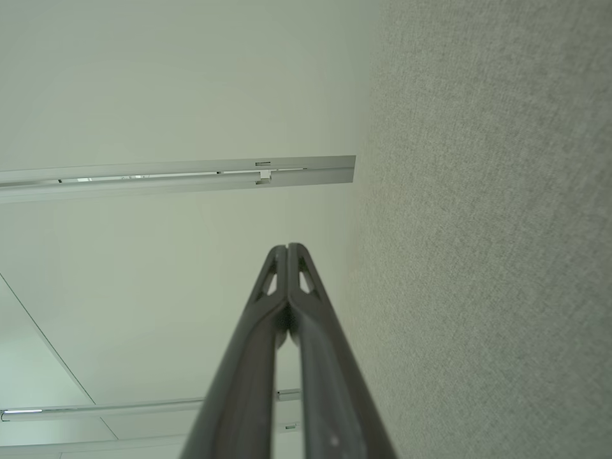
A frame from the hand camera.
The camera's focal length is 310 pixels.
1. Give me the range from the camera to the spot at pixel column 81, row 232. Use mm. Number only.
741
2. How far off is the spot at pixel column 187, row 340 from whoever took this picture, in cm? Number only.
104.1
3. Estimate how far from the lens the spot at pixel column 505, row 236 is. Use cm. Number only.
16.8
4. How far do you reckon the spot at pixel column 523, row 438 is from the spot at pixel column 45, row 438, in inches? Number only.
70.8
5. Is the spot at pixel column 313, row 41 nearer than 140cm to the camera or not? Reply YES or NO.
YES
